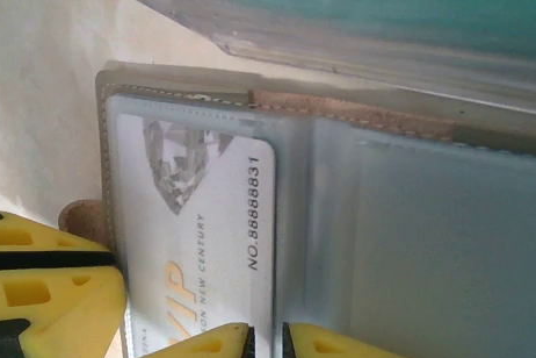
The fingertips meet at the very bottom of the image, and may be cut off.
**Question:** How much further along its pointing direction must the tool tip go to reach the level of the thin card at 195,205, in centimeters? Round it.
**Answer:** 2 centimeters from the fingertips.

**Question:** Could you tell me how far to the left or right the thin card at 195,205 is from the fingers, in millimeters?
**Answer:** Maybe 17 millimeters to the left.

